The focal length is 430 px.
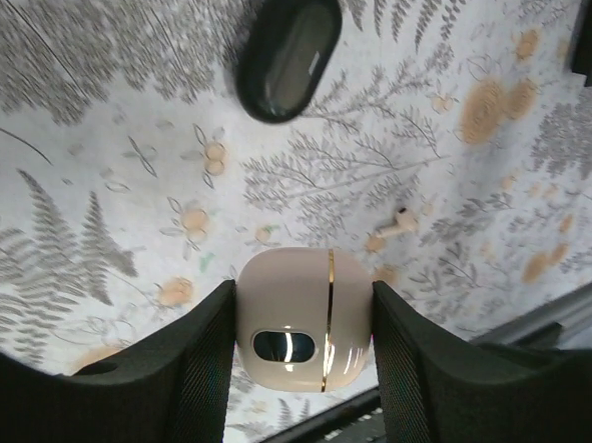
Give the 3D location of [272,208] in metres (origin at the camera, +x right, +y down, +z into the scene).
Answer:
(-0.013, -0.007, 0.246)

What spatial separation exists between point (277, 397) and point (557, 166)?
0.32 meters

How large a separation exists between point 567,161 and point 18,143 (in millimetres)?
418

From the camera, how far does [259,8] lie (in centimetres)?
19.8

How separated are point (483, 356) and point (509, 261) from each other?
367mm

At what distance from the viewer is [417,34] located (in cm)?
24.6

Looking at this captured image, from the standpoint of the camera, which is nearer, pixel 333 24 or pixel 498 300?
pixel 333 24

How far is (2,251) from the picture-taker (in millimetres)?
186

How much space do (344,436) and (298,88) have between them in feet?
1.04

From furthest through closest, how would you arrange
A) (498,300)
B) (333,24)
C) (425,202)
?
(498,300) > (425,202) > (333,24)

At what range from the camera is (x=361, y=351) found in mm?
136

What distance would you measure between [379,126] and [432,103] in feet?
0.14

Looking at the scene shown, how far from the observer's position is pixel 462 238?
35.0cm

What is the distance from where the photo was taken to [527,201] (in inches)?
14.88

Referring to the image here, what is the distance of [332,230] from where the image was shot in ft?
0.90

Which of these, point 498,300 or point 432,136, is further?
point 498,300

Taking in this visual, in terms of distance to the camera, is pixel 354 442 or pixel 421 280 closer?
pixel 421 280

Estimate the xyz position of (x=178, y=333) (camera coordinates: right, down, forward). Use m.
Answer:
(-0.026, 0.025, 0.095)

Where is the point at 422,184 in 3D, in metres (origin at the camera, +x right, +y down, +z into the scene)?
(0.089, -0.026, 0.300)

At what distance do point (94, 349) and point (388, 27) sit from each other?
0.764ft

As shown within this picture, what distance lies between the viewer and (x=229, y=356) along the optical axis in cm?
12.1

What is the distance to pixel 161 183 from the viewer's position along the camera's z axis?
8.21 inches

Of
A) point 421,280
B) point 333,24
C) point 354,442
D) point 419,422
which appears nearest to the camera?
point 419,422
